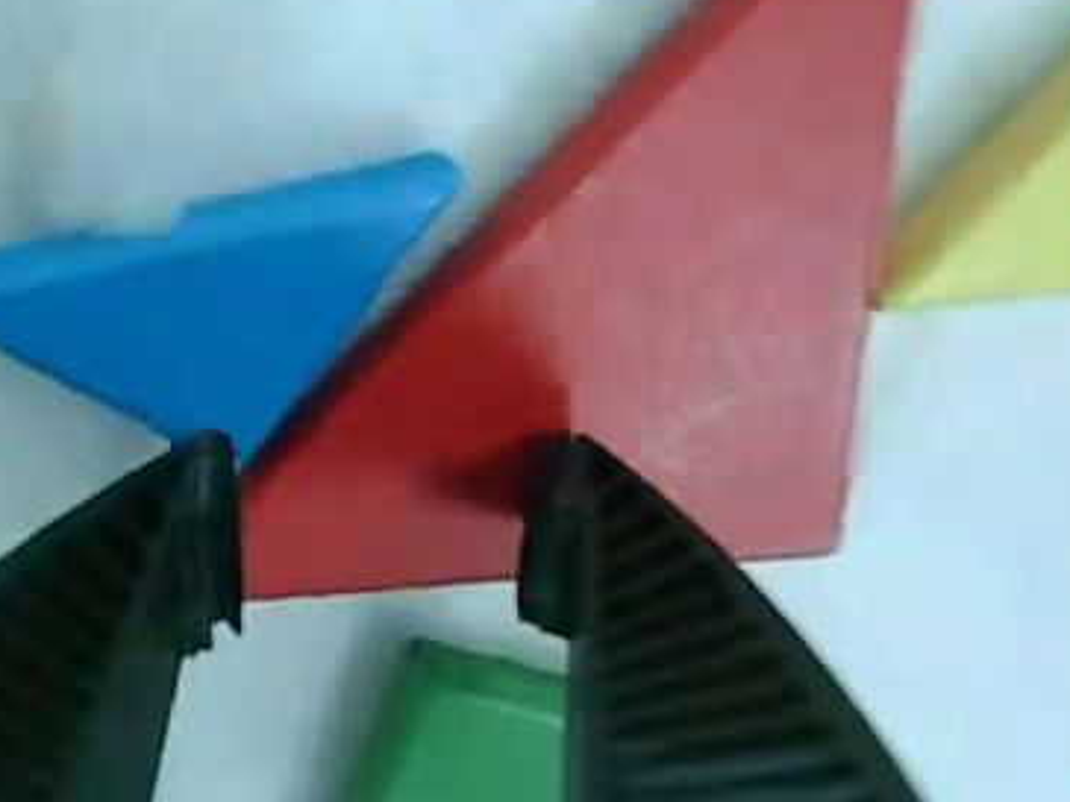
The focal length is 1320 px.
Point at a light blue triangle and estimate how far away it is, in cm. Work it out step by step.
Location: (198, 295)
Opposite edges: (182, 210), (236, 451)
Size in the image = √((236 - 182)² + (451 - 210)²) = 247 px
Physical size ≈ 2.3 cm
Depth = focal length × physical size / size in the image = 1320 × 2.3 / 247 = 12.3 cm
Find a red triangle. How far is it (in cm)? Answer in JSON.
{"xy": [665, 368], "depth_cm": 12.4}
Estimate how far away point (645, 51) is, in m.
0.12
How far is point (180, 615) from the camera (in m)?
0.11
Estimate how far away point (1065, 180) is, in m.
0.12
